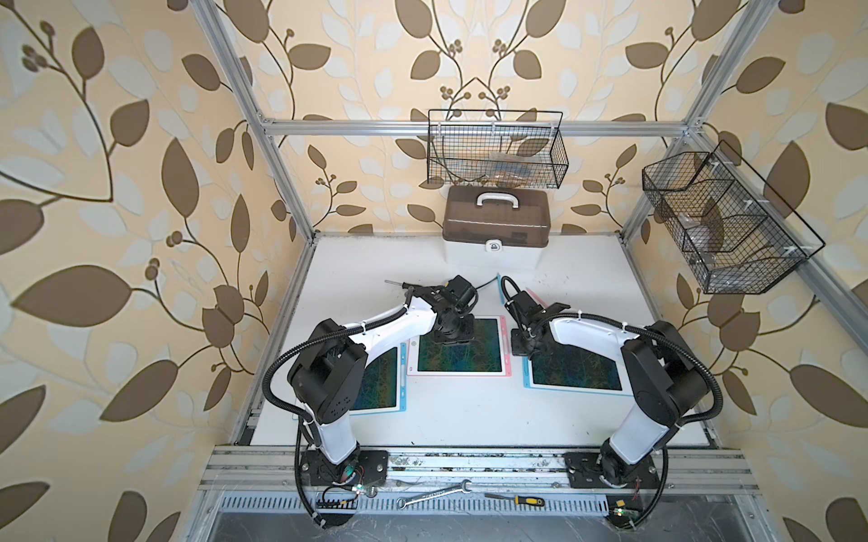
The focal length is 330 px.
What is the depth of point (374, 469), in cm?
75.3
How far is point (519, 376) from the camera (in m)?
0.900
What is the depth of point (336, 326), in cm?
50.2
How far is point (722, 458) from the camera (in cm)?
78.8
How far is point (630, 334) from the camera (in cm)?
52.3
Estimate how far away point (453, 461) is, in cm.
77.3
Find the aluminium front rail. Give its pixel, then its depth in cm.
(684, 469), 77.4 cm
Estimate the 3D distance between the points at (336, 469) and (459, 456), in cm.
28.7
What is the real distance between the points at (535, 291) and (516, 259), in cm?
12.3
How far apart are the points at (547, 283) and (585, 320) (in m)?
0.497
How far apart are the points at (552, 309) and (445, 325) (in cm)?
24.0
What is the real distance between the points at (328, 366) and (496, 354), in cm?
53.6
